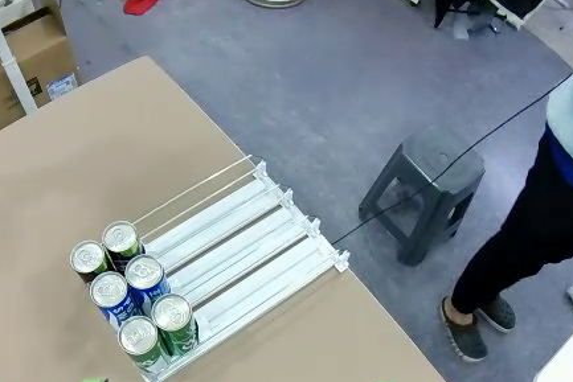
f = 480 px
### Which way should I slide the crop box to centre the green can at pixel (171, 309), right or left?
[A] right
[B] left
[B] left

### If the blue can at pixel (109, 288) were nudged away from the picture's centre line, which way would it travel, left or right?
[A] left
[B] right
[A] left

